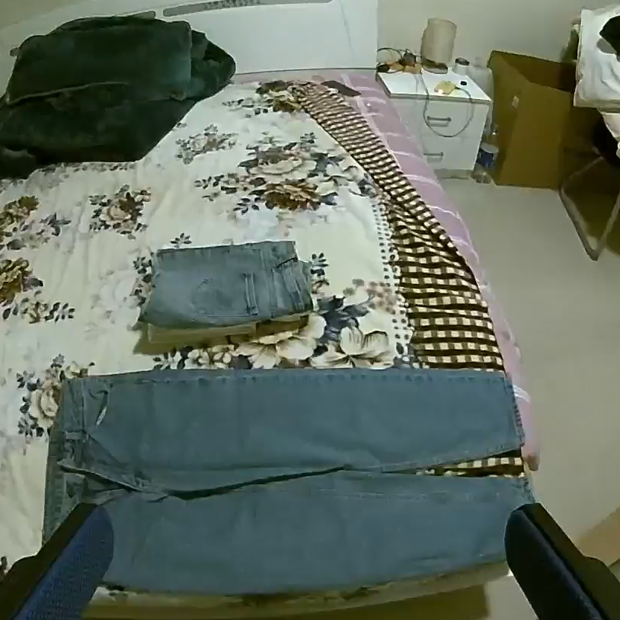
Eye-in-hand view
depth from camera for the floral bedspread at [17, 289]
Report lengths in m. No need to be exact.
0.92
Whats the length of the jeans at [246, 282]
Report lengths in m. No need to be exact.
0.34
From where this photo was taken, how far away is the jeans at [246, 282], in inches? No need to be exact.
38
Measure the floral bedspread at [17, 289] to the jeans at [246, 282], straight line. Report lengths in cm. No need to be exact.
57
